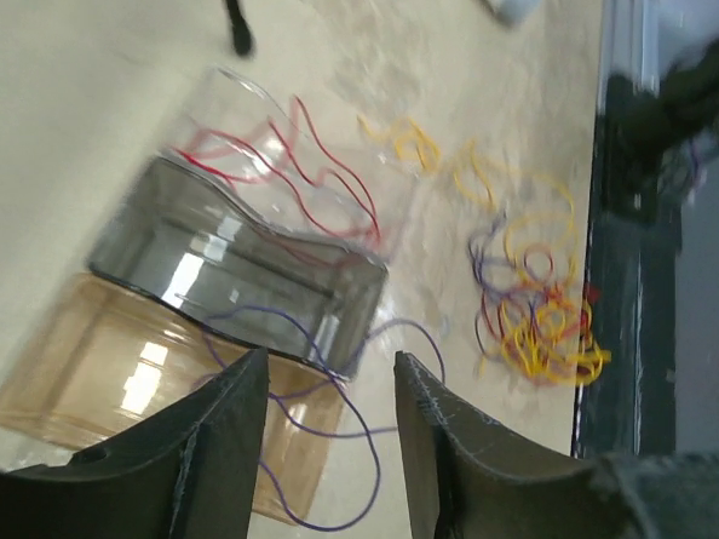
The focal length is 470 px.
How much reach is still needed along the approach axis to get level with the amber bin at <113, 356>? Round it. 0.08 metres forward.
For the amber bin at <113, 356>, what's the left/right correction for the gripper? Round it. Something like 0.15 metres to the left.
